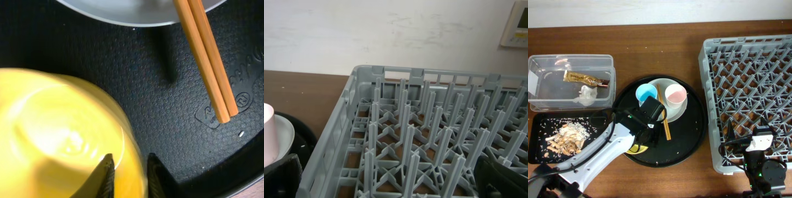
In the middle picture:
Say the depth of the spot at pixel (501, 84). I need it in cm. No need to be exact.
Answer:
45
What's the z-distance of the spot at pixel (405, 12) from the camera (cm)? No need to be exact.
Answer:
53
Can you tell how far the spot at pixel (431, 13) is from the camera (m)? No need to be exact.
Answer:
0.54
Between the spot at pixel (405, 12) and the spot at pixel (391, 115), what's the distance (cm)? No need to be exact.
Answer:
33
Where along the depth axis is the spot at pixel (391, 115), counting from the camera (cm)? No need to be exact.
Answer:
39
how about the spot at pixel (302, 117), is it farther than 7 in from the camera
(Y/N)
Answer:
Y
